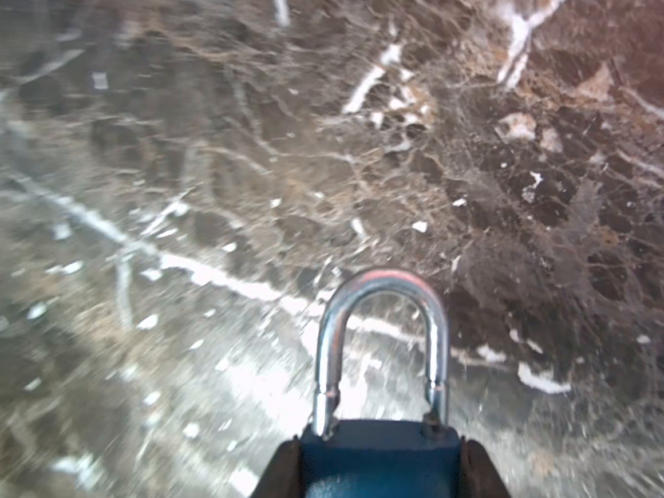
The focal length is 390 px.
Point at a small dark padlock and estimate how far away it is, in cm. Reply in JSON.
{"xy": [380, 469], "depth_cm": 8.1}
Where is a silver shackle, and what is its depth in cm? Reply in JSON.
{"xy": [415, 292], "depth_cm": 9.0}
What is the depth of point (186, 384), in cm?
19.1
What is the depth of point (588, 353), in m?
0.160
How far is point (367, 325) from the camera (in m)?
0.177
